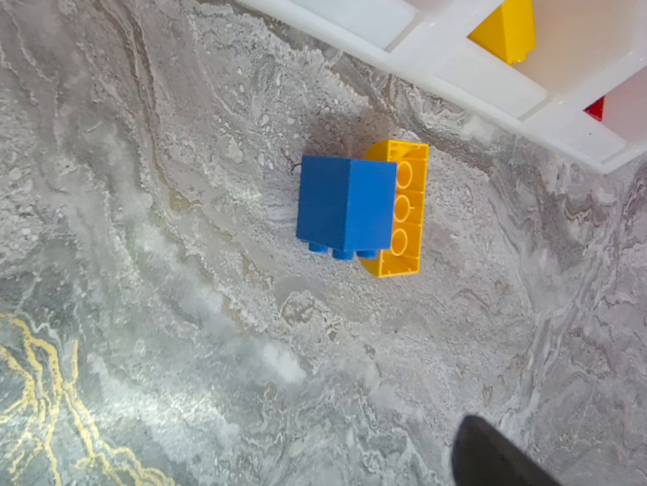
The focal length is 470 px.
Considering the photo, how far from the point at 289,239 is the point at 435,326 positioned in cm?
13.9

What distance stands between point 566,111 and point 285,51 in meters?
0.179

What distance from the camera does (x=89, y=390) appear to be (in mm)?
177

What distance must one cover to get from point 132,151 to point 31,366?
0.269 ft

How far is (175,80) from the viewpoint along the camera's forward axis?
0.179 m

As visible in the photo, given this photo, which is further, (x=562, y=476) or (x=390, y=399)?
(x=562, y=476)

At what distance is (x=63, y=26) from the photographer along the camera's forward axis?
0.476 feet

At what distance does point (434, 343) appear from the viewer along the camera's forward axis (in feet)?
1.099

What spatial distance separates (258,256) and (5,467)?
0.124 metres

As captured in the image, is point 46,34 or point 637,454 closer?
point 46,34

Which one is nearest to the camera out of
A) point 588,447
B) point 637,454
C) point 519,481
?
point 519,481

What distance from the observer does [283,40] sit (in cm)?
21.3

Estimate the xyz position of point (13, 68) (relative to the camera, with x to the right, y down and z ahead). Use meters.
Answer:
(-0.103, -0.054, 0.137)

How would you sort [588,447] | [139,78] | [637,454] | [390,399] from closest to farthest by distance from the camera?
1. [139,78]
2. [390,399]
3. [588,447]
4. [637,454]

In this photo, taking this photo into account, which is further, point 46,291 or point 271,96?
point 271,96

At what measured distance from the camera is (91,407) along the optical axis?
179 mm

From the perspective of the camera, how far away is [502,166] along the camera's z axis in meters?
0.361

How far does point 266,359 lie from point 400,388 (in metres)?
0.110

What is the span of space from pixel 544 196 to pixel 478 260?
0.093m

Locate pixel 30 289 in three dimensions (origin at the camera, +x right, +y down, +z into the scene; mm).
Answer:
(-103, 16, 154)

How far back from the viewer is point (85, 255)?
0.166 m

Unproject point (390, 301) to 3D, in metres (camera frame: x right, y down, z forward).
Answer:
(0.035, 0.030, 0.297)

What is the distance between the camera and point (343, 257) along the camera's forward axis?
0.733ft
